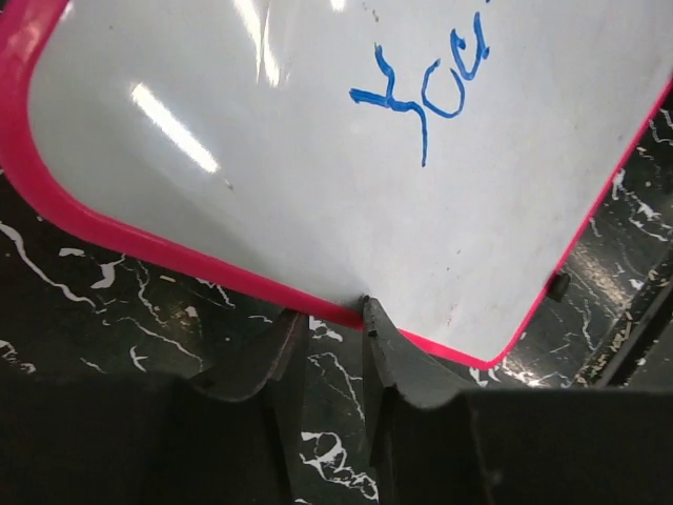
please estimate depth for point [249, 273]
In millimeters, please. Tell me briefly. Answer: Roughly 109 mm.
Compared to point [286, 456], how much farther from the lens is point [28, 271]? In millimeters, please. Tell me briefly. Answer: Point [28, 271] is farther by 103 mm.
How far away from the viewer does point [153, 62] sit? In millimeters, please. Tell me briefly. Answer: It's 77 mm away.
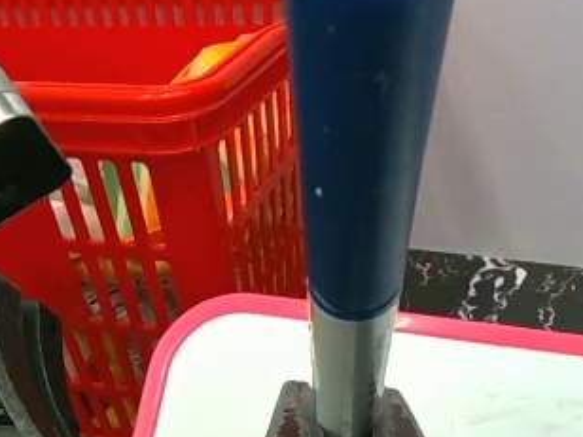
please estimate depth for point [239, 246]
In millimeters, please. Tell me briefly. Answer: Roughly 358 mm.
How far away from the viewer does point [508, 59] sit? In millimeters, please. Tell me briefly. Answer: It's 528 mm away.
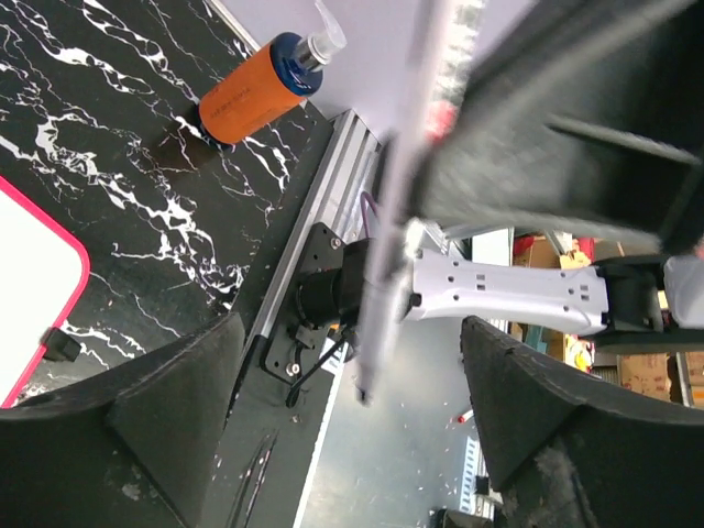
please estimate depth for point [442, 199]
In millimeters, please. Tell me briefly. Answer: Roughly 84 mm.
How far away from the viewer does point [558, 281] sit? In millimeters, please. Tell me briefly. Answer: It's 404 mm away.
